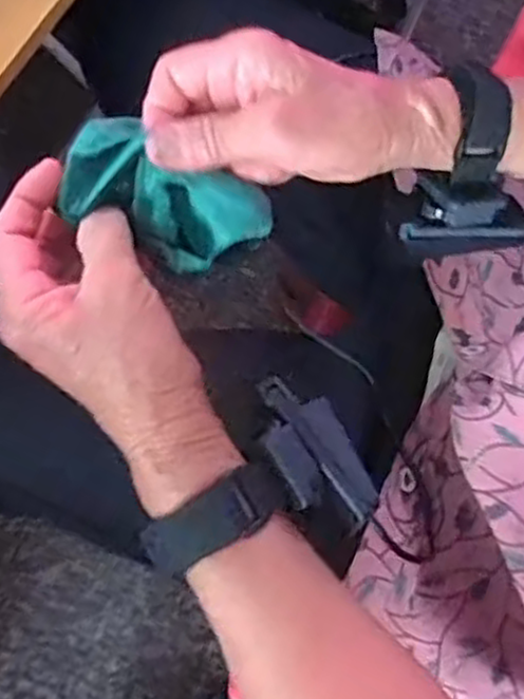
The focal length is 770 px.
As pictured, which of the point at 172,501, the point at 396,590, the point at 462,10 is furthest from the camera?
the point at 462,10

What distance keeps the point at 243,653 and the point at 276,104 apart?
0.731 ft

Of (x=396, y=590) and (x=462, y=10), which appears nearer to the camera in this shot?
(x=396, y=590)

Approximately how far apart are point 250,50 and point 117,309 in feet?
0.416

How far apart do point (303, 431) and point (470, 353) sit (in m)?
0.106

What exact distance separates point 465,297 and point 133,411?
197 millimetres

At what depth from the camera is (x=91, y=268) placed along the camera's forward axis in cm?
34.4

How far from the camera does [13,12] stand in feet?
1.461

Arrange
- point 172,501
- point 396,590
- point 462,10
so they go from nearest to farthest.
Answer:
1. point 172,501
2. point 396,590
3. point 462,10

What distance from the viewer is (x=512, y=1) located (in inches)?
37.77

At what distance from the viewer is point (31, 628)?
2.871ft

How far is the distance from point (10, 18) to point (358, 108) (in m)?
0.251

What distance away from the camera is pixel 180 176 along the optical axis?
34.5 centimetres

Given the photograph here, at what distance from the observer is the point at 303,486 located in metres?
0.347

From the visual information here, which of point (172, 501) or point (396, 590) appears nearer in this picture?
point (172, 501)

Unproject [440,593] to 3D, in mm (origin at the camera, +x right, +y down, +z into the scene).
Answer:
(93, 122, 425)

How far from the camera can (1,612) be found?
34.58 inches

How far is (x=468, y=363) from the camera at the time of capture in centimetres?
40.0

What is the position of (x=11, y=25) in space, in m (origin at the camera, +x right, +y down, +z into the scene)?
(-0.152, -0.197, 0.448)

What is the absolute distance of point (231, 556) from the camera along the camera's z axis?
1.103 ft

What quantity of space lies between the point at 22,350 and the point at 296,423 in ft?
0.409

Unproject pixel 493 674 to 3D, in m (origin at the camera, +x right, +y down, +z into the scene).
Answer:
(0.118, 0.158, 0.418)
